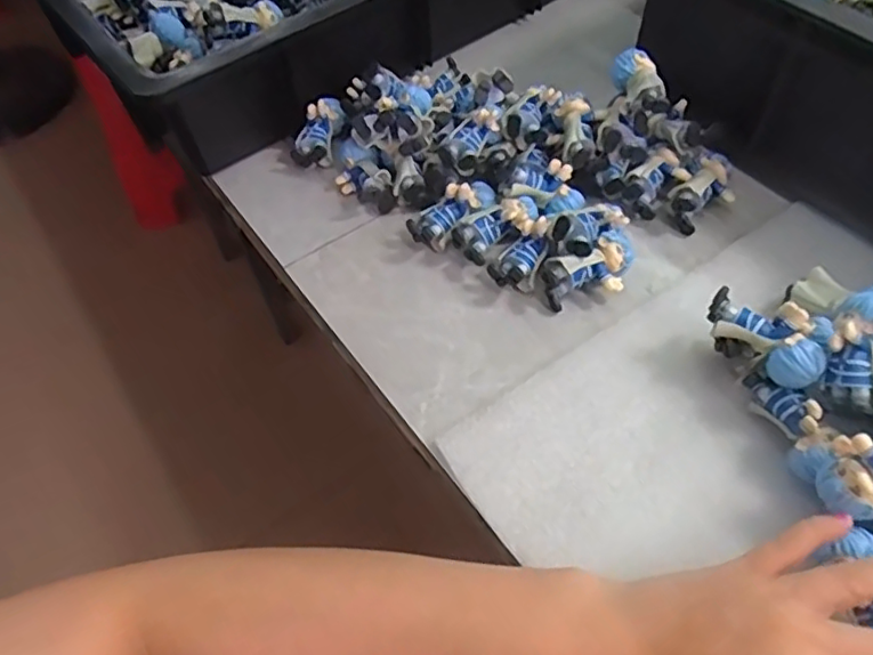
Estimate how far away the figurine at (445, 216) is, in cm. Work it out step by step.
Endpoints: (417, 242), (484, 182)
Physical size ≈ 5.9 cm
Apparent size = sqrt((484 - 417)^2 + (242 - 182)^2) = 90 px
Focal length ≈ 660 px
Distance = focal length * physical size / apparent size = 660 * 5.9 / 90 = 43.3 cm
